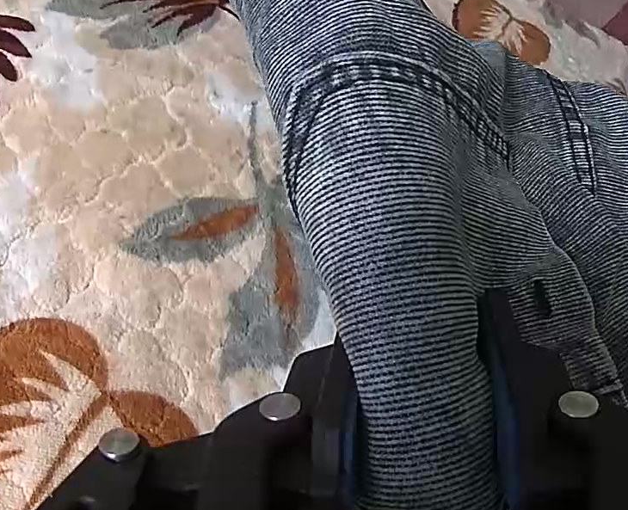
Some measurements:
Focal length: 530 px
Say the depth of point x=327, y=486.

7.3 centimeters or so.

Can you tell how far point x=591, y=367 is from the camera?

Its depth is about 11.4 centimeters.

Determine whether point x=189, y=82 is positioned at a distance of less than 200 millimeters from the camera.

no

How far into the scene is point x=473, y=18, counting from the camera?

Approximately 46.0 centimeters.

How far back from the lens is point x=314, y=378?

That's 9.5 centimeters.

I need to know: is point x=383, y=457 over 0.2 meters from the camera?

no

